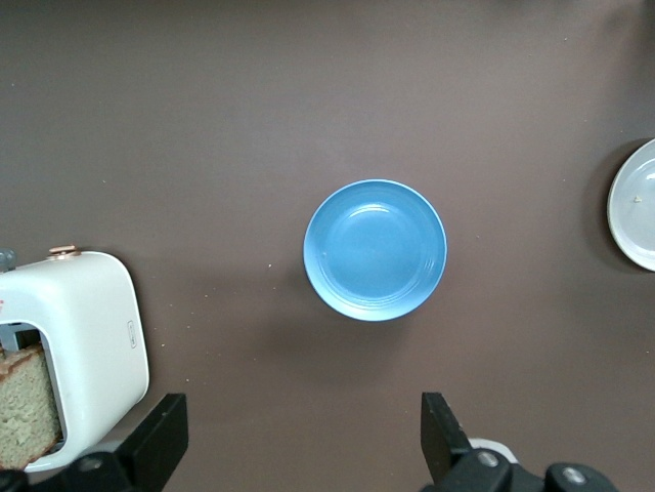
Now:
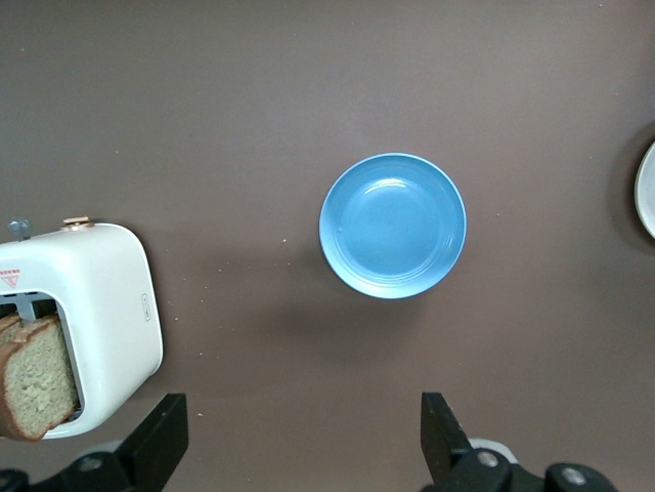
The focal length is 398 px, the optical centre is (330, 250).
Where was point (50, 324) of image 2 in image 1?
[33, 354]
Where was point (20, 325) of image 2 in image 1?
[3, 356]
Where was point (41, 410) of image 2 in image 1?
[22, 443]
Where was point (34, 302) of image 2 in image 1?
[17, 333]
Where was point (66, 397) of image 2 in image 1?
[48, 428]
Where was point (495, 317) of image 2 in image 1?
[479, 337]
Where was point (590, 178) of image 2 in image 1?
[564, 200]
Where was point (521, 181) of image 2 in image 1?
[499, 204]
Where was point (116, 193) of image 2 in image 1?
[103, 221]
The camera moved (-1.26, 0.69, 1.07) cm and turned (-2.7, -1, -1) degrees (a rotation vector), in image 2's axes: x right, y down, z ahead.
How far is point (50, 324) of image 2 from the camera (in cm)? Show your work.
Same point in image 1: (33, 354)
Lens distortion: small
Without the rotation = (33, 354) rotated by (2.7, 1, 1) degrees = (45, 328)
Shift in x = 45 - 50 = -5 px, too small to triangulate
Depth: about 41.1 cm
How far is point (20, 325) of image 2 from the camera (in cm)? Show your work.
Same point in image 1: (3, 356)
Lens distortion: small
Without the rotation = (3, 356) rotated by (2.7, 1, 1) degrees = (16, 329)
Shift in x = 16 - 20 = -4 px, too small to triangulate
Depth: about 42.0 cm
